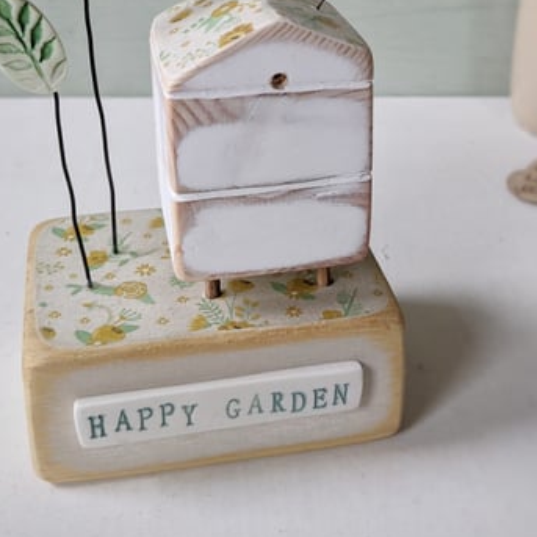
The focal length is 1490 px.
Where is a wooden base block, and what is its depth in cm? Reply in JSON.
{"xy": [196, 357], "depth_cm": 33.4}
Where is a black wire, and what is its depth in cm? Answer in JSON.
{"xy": [99, 107], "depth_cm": 35.8}
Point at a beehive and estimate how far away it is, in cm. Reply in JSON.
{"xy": [260, 130], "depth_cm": 32.7}
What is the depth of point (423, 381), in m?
0.37
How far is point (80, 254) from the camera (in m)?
0.36
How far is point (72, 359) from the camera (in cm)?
32.7
